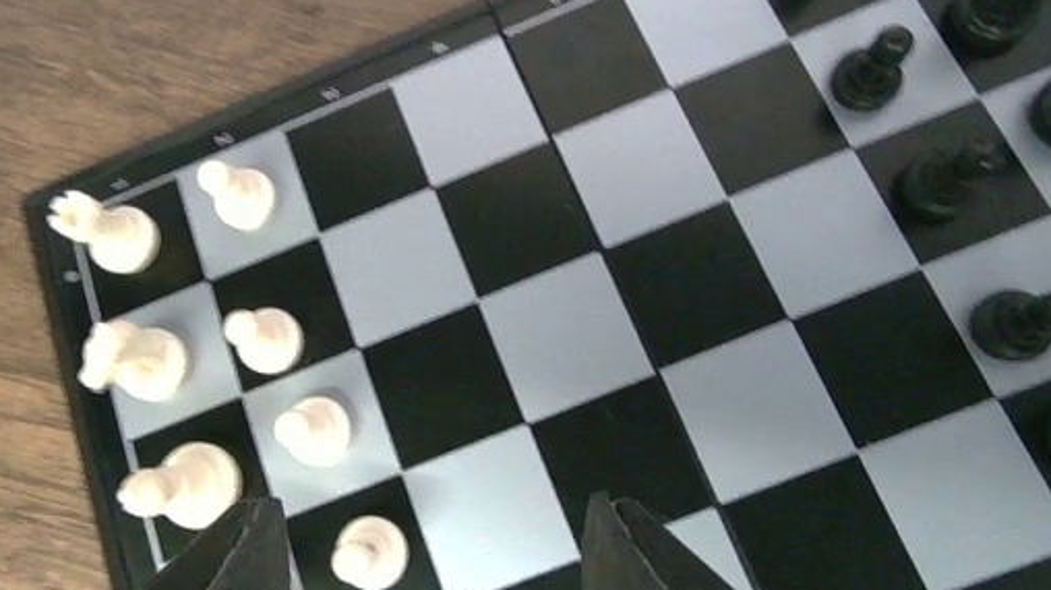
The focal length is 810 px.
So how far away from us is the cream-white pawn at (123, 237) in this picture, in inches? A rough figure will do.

8

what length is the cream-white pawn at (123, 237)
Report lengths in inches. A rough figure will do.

1

